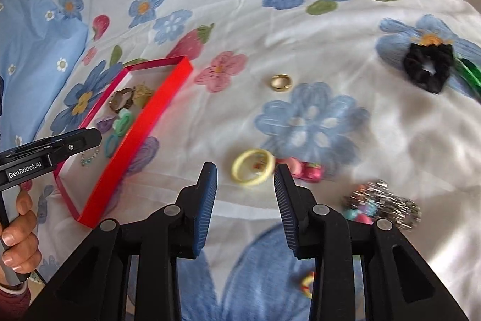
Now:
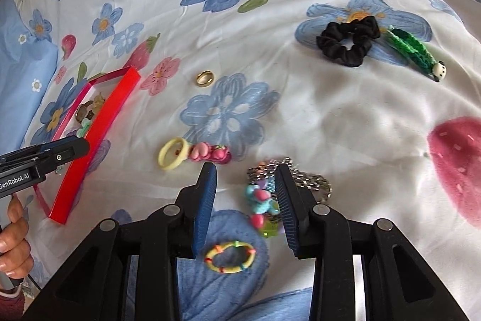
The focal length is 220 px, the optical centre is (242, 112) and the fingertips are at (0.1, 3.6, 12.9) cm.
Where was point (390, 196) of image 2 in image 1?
[464, 221]
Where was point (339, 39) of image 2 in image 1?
[422, 62]
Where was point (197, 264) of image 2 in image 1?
[289, 292]
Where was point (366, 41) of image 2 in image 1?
[446, 69]
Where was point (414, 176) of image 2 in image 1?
out of view
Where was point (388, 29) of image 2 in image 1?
[457, 58]
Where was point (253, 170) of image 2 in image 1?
[354, 194]
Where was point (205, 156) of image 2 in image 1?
[297, 174]
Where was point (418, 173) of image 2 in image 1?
out of view
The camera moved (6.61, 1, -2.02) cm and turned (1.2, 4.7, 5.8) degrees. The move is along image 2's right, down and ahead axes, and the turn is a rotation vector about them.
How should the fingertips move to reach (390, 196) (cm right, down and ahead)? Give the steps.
In image 1: (464, 221)
Lens distortion: too large to triangulate
Depth by eye ≈ 11.2 cm
Right of the camera ≈ 9.7 cm
Down from the camera ≈ 5.5 cm
From the fingertips = (right, down, depth) − fingertips = (9.7, 5.5, 11.2) − (0.1, 3.6, 12.9) = (9.6, 1.9, -1.7) cm
Would closing now pinch that exact spot? no
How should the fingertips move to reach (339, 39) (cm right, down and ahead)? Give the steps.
In image 1: (422, 62)
Lens distortion: too large to triangulate
Depth by eye ≈ 20.3 cm
Right of the camera ≈ 10.1 cm
Down from the camera ≈ -7.7 cm
From the fingertips = (right, down, depth) − fingertips = (10.1, -7.7, 20.3) − (0.1, 3.6, 12.9) = (10.0, -11.3, 7.4) cm
Would closing now pinch that exact spot? no
